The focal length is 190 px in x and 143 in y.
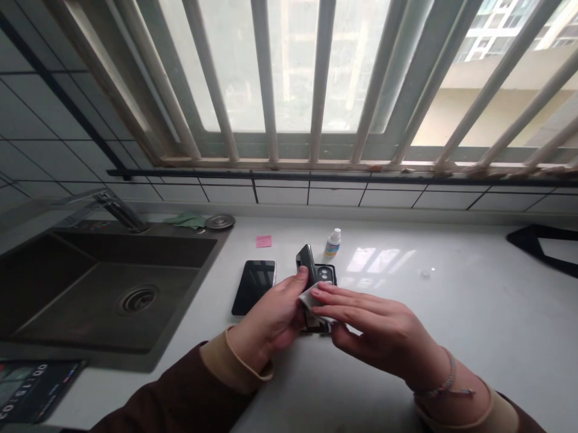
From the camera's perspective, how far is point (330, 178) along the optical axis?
0.505m

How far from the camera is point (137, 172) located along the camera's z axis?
527 millimetres

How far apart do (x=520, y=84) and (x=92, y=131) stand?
189.6 centimetres

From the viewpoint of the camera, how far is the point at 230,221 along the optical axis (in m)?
0.593

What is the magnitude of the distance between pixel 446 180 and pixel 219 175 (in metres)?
0.576

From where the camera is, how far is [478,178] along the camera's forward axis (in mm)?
464

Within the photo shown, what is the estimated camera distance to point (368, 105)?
1.226ft

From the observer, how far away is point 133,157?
1.613ft

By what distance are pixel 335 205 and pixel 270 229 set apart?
211 mm

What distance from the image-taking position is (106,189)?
1.508ft

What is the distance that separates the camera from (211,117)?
500.4 cm

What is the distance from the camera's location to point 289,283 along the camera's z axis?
0.968 feet

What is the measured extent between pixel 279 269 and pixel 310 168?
331 millimetres

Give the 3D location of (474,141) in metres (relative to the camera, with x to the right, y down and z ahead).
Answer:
(1.143, -0.613, 1.179)

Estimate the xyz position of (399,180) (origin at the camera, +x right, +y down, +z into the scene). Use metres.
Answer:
(0.281, -0.122, 0.486)

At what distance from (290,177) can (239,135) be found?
0.174 metres

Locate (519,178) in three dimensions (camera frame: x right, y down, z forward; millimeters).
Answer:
(542, -120, 448)
